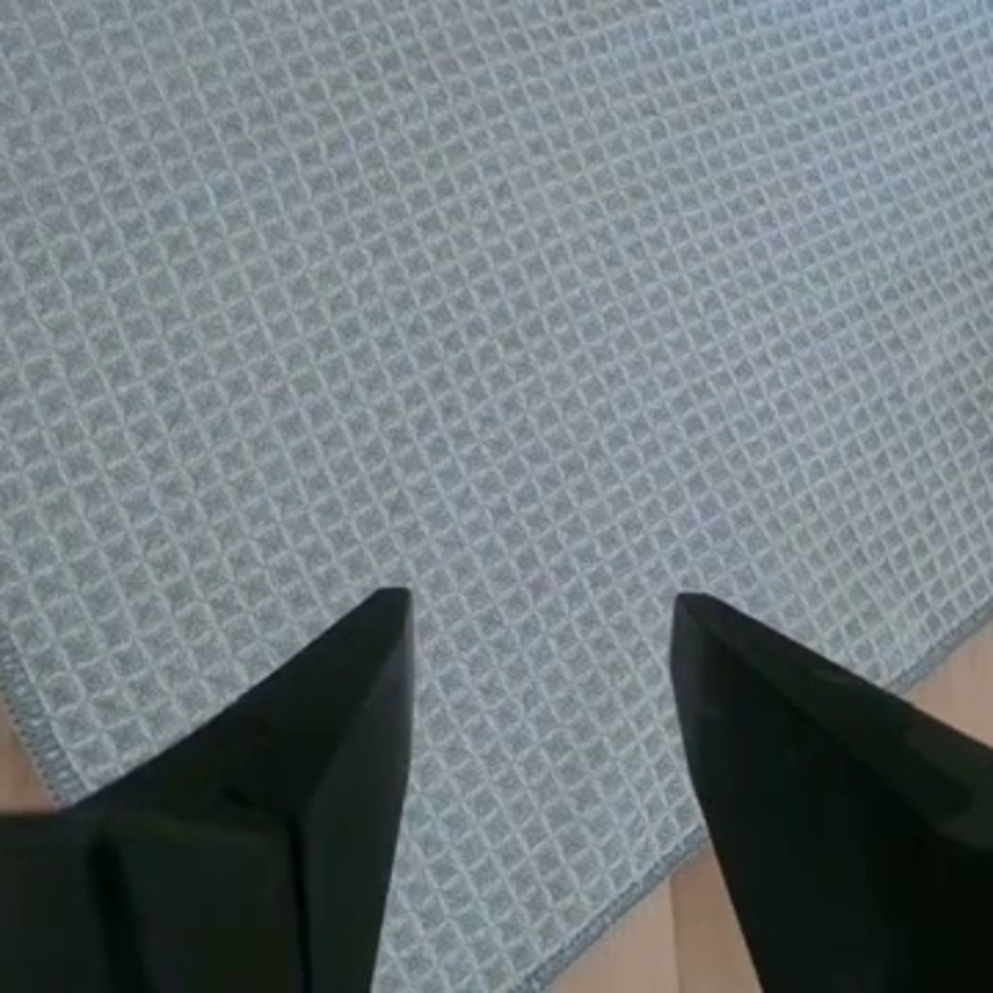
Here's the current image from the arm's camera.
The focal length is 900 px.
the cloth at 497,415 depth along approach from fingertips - 4.4 inches
